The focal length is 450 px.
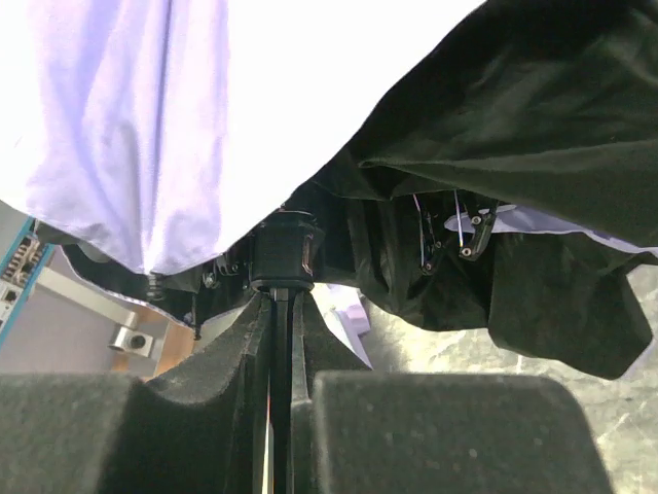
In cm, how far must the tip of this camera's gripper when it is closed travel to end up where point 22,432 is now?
11.8

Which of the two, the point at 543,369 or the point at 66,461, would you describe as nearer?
the point at 66,461

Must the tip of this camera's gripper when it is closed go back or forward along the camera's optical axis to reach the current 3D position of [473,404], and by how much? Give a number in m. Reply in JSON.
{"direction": "back", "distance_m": 0.115}

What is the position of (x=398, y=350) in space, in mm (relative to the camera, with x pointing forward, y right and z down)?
(494, 75, 113)

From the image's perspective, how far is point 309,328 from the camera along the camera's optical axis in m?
0.108

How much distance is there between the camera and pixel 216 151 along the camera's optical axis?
0.089 meters

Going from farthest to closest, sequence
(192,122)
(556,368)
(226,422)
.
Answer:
(556,368)
(192,122)
(226,422)

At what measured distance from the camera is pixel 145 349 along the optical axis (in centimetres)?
73.4

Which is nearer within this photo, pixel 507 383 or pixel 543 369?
pixel 507 383

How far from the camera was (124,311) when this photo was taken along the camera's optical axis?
733 mm

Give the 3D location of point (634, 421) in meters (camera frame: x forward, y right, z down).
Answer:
(0.353, 0.232, 0.133)

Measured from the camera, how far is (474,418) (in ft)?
0.109

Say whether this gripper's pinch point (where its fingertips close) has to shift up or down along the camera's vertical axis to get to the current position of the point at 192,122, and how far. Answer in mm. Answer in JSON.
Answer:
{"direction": "up", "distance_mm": 43}

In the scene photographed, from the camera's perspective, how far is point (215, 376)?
0.259ft

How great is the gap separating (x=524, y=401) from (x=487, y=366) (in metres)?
0.432

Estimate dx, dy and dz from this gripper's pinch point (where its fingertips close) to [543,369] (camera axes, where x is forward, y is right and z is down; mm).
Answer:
(256, 204, 90)

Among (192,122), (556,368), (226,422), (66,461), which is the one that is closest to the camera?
(66,461)

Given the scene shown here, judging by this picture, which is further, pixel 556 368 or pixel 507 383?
pixel 556 368

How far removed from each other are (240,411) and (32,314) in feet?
1.948

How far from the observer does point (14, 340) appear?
19.74 inches

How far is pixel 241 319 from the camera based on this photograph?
114 mm

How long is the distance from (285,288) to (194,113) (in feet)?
0.192

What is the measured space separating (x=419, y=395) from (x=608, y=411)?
1.349ft

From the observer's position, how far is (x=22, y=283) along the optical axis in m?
0.490

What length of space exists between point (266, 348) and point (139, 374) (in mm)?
719

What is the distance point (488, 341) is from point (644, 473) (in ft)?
0.487

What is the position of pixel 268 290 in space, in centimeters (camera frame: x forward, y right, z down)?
(13.2, -1.8, 1.3)
